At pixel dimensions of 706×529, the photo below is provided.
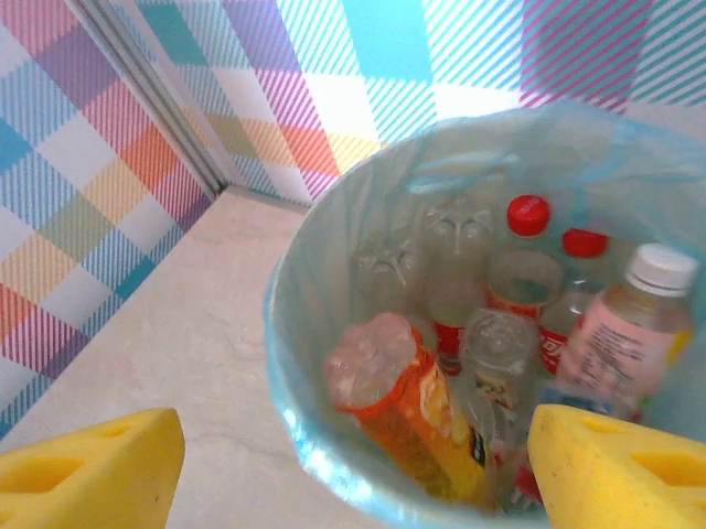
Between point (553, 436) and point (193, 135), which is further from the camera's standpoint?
point (193, 135)

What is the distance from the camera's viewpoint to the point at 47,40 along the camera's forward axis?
60.0 cm

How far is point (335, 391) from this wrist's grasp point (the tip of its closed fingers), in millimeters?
153

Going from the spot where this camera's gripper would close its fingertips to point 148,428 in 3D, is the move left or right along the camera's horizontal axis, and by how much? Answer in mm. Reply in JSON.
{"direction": "left", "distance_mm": 38}

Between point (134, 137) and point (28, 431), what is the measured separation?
492 millimetres

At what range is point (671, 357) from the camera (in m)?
0.245

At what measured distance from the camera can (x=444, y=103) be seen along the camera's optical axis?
45.2cm

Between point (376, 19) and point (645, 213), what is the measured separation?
296 millimetres

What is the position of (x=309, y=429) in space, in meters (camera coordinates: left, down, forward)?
(0.020, 0.083, 0.220)

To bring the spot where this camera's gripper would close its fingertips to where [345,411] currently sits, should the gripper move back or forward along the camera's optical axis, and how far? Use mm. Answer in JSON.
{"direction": "forward", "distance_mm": 142}

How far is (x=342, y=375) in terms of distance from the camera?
24.5cm

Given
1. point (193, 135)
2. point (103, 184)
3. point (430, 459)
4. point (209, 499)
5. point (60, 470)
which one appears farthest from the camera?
point (193, 135)

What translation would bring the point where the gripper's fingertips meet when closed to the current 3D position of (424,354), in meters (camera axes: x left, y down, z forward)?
(-0.041, 0.014, 0.147)

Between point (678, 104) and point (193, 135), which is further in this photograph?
point (193, 135)

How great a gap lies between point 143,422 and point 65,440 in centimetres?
1.2

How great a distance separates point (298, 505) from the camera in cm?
47.8

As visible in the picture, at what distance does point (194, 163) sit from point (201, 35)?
0.310 m

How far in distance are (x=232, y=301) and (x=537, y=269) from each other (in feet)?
1.555

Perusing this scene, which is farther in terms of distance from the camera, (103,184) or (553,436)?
(103,184)

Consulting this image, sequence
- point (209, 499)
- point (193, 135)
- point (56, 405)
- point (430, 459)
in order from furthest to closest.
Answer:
point (193, 135) → point (56, 405) → point (209, 499) → point (430, 459)

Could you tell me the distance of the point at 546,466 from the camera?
8.6cm

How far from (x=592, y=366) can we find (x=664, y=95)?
22.5 cm

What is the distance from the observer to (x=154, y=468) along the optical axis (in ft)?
0.268

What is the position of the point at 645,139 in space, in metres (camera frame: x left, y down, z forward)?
(-0.179, -0.076, 0.258)

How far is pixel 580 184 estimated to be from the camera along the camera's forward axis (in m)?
0.305

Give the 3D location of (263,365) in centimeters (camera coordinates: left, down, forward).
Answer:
(11.8, 13.9, 60.6)

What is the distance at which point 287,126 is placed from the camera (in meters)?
0.631
